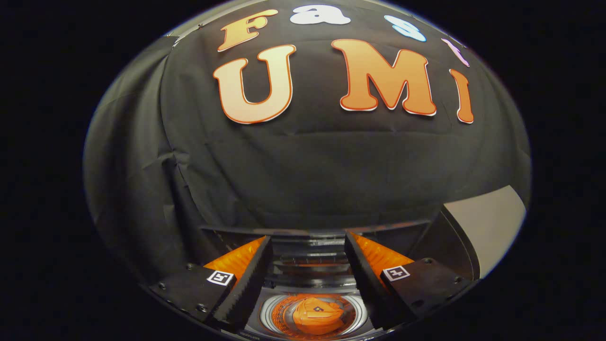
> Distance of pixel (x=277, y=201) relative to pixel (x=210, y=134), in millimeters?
~420mm
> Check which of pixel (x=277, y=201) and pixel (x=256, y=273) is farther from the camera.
Pixel (x=277, y=201)
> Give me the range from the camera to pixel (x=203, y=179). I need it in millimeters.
~550mm
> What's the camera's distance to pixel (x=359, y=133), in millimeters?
~445mm
